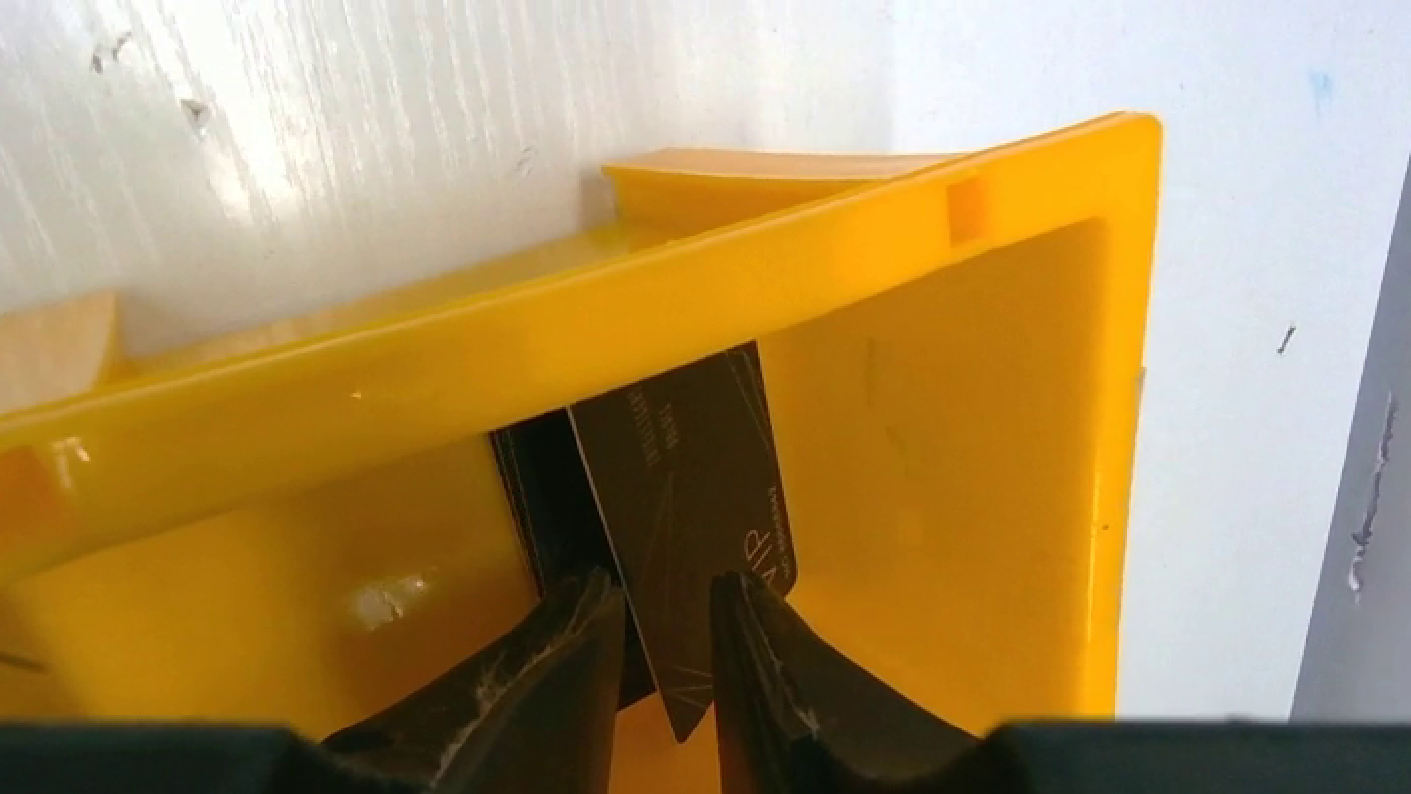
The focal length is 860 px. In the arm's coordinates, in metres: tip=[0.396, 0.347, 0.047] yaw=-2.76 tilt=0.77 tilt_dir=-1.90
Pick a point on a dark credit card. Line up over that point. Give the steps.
Dark credit card: at (671, 435)
Going straight down, the gripper lands at: (639, 559)
Gap right in the picture: about 0.008 m
Gap up in the picture: about 0.023 m
Picture right, in the arm's axes = (cos(yaw), sin(yaw)) = (cos(-2.76), sin(-2.76)) = (-0.928, -0.372)
Picture up, in the arm's axes = (-sin(yaw), cos(yaw)) = (0.372, -0.928)
Move = gap right * picture right + gap up * picture up = 0.008 * (-0.928, -0.372) + 0.023 * (0.372, -0.928) = (0.001, -0.024) m
Goal = tip + move = (0.396, 0.347) + (0.001, -0.024) = (0.397, 0.323) m
Length of the move = sqrt(0.001^2 + (-0.024)^2) = 0.024 m
Already lined up (within 0.02 m)? 0.024 >= 0.02, so no
